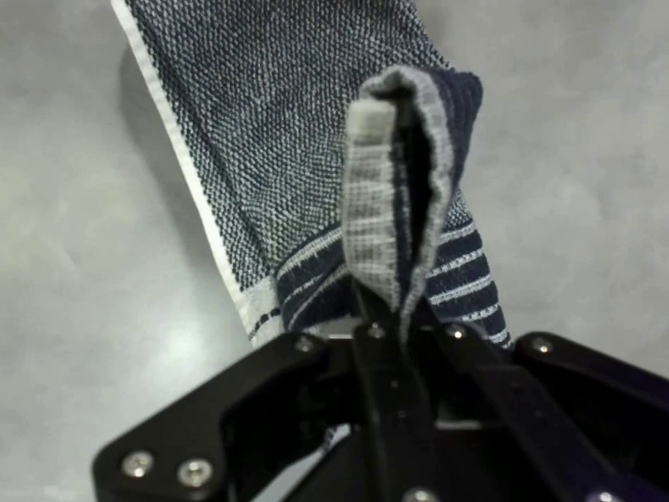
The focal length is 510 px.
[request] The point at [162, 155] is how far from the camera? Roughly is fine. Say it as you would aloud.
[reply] Thirteen inches
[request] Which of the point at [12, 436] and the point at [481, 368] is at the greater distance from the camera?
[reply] The point at [12, 436]
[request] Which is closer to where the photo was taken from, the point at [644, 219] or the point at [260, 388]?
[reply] The point at [260, 388]
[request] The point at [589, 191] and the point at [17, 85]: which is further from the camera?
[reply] The point at [589, 191]
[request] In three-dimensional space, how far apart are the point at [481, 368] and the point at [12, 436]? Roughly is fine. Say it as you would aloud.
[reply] Fourteen inches
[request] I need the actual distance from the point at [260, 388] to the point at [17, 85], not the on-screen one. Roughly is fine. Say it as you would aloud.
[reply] Twelve inches
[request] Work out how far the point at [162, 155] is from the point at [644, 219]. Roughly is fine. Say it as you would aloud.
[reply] Fourteen inches
